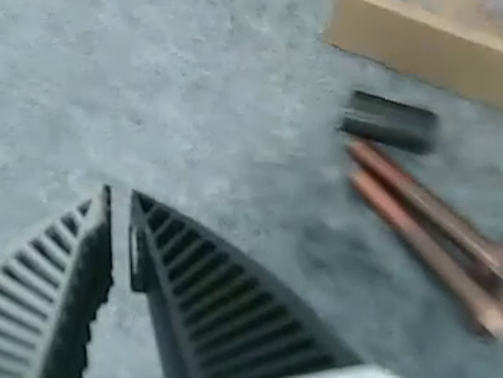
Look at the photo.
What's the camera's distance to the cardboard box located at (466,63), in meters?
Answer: 0.236 meters.
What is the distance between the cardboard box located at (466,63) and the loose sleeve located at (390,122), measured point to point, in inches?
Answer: 1.3 inches.
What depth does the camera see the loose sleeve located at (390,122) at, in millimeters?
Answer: 240 millimeters.
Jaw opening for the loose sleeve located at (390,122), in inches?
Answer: 0.6 inches.
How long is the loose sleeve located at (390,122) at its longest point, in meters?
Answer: 0.034 meters.
